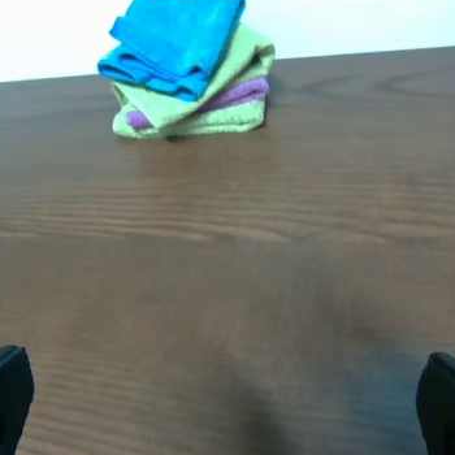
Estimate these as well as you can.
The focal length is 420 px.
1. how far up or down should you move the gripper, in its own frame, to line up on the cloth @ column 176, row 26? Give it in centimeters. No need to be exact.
up 6cm
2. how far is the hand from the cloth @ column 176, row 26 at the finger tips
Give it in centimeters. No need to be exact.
41cm
